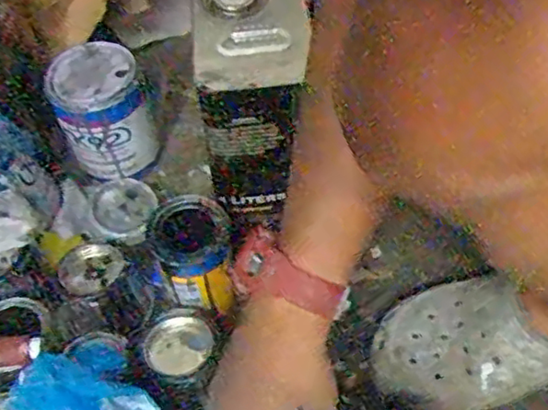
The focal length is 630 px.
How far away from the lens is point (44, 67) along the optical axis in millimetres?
685

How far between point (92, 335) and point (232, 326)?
127 millimetres

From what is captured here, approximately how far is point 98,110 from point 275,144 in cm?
23.3

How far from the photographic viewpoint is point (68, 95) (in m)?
0.66

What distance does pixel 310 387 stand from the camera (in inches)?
22.06

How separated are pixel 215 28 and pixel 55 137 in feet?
0.78

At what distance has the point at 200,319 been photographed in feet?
1.91

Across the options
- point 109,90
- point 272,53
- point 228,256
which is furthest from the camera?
point 109,90

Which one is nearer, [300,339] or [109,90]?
[300,339]

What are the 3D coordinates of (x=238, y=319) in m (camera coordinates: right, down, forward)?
(-0.033, 0.105, 0.581)

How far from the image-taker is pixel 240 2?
57.5 cm

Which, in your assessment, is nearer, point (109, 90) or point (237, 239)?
point (237, 239)

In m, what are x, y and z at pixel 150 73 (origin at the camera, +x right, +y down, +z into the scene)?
(-0.132, -0.141, 0.676)

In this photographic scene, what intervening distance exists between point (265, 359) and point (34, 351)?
0.671 feet

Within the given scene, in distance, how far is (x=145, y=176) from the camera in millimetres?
745

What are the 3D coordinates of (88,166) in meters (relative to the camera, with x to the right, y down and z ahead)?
(-0.210, -0.043, 0.715)

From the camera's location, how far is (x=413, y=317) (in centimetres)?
60.8

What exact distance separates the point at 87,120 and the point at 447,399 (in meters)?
0.45

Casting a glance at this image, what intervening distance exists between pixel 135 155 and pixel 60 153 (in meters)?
0.09

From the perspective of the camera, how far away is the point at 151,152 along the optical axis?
2.411 feet

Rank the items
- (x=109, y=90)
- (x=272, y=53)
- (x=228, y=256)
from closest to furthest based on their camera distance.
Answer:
(x=272, y=53), (x=228, y=256), (x=109, y=90)

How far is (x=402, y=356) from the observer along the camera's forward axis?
580 millimetres
